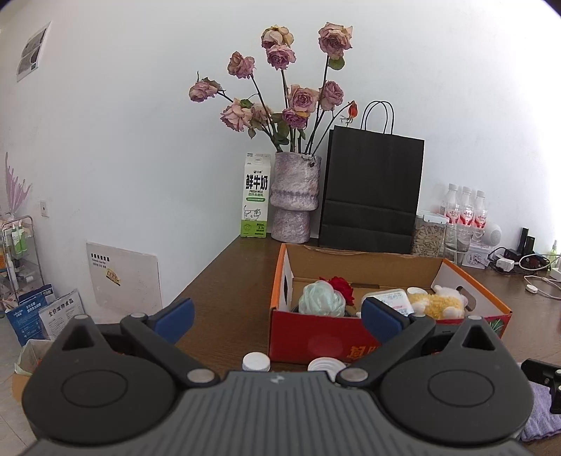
compared to the box at column 258, row 163, the black paper bag at column 372, row 171 is more to the right in this shot.
Toward the black paper bag at column 372, row 171, the red flower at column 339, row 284 must move in the image in this vertical direction: up.
the on-screen vertical direction for getting the box at column 258, row 163 to the red flower is down
